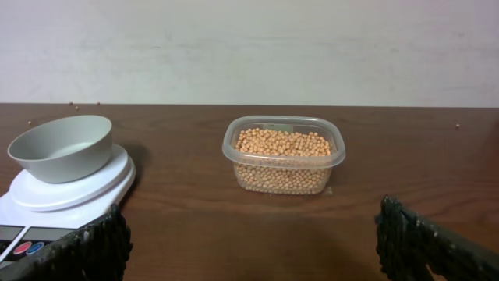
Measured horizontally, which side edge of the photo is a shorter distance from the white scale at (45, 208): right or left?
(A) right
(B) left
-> B
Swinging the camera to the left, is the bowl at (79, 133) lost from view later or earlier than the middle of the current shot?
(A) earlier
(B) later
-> B
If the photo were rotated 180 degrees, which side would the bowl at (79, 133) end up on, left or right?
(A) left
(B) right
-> B
